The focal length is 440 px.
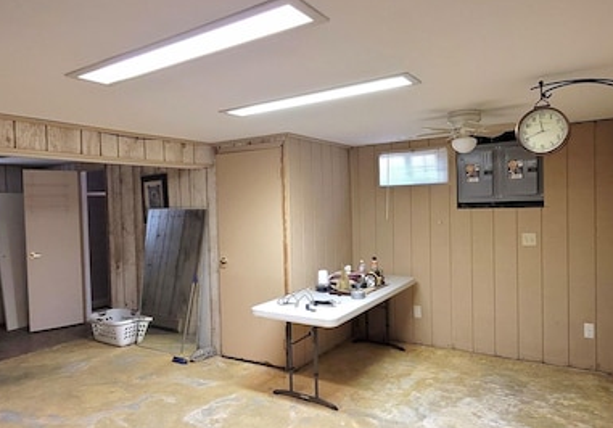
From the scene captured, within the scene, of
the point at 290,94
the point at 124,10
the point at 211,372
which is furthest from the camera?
the point at 211,372

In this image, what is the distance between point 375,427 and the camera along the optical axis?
3175mm

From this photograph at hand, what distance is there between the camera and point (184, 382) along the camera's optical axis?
400 cm

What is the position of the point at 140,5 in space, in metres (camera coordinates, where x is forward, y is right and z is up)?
(1.37, -0.54, 0.69)

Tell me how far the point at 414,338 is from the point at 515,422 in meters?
1.83

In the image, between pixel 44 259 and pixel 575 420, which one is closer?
pixel 575 420

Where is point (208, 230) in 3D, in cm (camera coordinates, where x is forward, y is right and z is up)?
(484, -110, -17)

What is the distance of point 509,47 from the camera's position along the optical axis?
1.95m

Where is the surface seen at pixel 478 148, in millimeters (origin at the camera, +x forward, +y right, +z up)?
(4487, 1754, 681)

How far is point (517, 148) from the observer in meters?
4.30

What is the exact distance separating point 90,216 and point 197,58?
6.28 meters

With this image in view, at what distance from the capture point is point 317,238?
4.73 meters

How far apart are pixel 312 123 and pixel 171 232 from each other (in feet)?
7.99

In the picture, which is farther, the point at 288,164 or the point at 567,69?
the point at 288,164

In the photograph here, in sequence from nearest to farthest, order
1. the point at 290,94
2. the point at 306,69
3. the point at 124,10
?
the point at 124,10 → the point at 306,69 → the point at 290,94

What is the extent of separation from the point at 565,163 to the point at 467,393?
229 centimetres

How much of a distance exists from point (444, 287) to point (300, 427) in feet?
7.78

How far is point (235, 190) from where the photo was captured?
4592mm

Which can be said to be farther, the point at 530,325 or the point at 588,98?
the point at 530,325

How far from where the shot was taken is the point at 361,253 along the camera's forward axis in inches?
211

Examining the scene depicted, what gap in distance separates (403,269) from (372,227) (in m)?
0.59

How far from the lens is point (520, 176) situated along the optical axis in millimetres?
4339

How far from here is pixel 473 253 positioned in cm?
464
